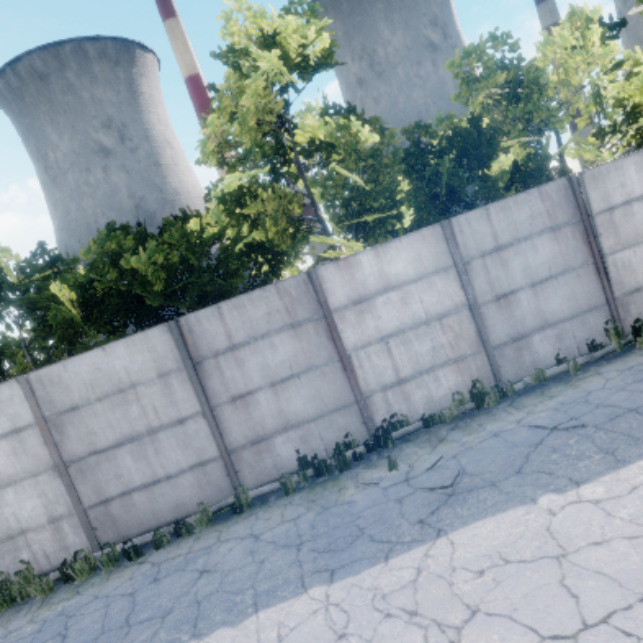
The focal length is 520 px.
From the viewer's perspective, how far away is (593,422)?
800 centimetres

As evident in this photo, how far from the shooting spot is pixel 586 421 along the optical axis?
813cm

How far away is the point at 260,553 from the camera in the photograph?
310 inches

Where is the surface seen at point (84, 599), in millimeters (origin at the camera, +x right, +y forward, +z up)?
(-3831, 8578, -4502)

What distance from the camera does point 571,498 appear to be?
6309 mm

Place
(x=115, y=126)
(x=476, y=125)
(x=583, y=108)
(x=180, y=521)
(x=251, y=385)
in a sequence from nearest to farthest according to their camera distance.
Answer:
1. (x=180, y=521)
2. (x=251, y=385)
3. (x=476, y=125)
4. (x=583, y=108)
5. (x=115, y=126)

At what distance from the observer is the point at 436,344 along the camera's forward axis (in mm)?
10789

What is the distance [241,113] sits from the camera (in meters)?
11.9

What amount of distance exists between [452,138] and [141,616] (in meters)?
14.5

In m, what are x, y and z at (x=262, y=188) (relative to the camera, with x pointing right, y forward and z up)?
(-1.44, 12.98, 3.27)

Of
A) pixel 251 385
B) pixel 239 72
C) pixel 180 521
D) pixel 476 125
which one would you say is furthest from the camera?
pixel 476 125

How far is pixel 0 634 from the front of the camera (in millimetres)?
8490

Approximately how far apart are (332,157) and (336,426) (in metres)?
6.65

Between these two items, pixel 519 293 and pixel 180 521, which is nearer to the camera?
pixel 180 521

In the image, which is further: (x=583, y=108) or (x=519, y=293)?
(x=583, y=108)

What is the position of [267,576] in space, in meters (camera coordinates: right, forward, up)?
(-0.73, 7.17, -3.49)

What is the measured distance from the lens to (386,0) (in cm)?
7727

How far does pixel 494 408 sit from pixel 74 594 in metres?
8.15

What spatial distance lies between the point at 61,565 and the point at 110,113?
7666 centimetres

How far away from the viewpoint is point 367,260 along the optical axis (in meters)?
10.6

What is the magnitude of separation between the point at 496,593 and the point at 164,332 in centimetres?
732

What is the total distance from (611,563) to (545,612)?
2.87ft

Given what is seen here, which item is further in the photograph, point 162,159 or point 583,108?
point 162,159
